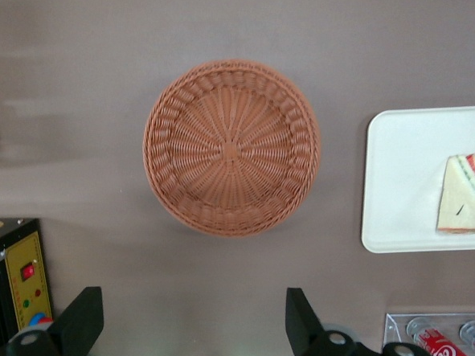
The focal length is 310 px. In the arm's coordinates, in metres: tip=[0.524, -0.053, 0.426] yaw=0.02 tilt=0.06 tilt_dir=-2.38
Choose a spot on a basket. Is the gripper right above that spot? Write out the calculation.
Basket: at (231, 149)
Where the gripper would land: (221, 174)
Offset right in the image ≈ 0.018 m
Offset up in the image ≈ 0.047 m
Image right, in the arm's axes = (cos(yaw), sin(yaw)) = (cos(0.02), sin(0.02)) = (1.000, 0.020)
Image up, in the arm's axes = (-sin(yaw), cos(yaw)) = (-0.020, 1.000)
Move = offset right × image right + offset up × image up = 0.018 × (1.000, 0.020) + 0.047 × (-0.020, 1.000) = (0.017, 0.047) m
Goal = tip + move = (0.524, -0.053) + (0.017, 0.047) = (0.541, -0.006) m
Length of the move = √(0.017² + 0.047²) = 0.050 m
Lined up (within 0.02 m)? 0.050 ≥ 0.02, so no
